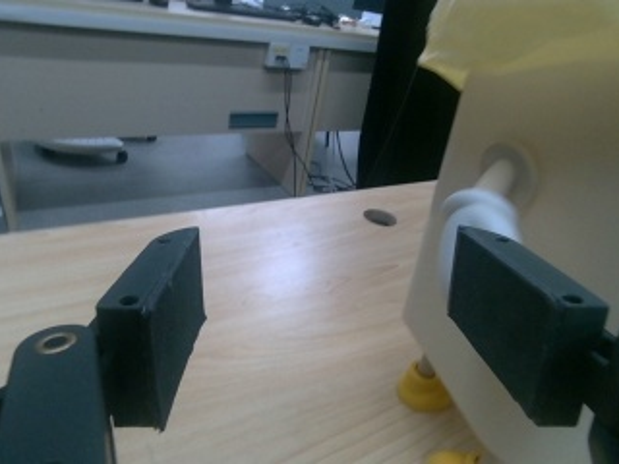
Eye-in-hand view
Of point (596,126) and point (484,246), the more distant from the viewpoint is point (596,126).
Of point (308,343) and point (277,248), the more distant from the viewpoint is point (277,248).
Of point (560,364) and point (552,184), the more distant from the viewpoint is point (552,184).
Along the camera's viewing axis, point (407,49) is 1471 mm out.
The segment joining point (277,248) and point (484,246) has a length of 410 mm.
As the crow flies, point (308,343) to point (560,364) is 315 mm.
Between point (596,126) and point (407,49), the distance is 1449 mm.
